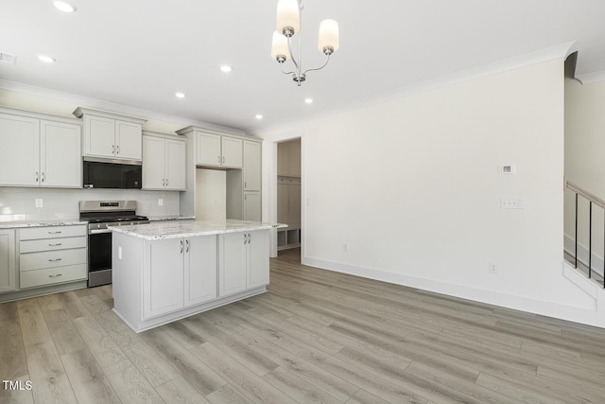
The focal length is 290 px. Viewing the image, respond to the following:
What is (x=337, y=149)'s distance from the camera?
4.86 metres

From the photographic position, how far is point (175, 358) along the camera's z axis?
2.24m

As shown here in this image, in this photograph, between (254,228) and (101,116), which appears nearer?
(254,228)

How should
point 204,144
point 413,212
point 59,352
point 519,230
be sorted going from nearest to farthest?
point 59,352 → point 519,230 → point 413,212 → point 204,144

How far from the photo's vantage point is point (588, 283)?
2.81 m

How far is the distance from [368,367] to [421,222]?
2.30 meters

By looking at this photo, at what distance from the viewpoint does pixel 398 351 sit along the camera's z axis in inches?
92.4

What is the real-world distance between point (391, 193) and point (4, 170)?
503 centimetres

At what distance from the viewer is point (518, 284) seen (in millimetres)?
3182

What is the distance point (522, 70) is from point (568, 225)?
6.81 ft

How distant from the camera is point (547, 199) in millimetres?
3012

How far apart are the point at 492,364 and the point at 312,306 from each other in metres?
1.74

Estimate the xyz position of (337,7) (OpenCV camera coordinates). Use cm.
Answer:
(27, -154, 230)

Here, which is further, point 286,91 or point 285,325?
point 286,91

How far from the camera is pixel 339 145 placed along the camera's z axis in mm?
4836

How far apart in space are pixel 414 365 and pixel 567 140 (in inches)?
141

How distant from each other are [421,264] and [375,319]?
1322 millimetres

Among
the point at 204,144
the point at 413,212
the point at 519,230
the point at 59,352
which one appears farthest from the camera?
the point at 204,144

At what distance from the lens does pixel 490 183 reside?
132 inches

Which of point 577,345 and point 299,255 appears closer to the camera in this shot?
point 577,345

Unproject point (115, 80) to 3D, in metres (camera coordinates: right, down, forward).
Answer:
(-2.40, -1.56, 3.73)

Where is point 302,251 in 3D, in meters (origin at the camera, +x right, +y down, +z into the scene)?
(0.01, 0.91, 5.39)

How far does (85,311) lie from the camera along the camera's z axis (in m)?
3.15
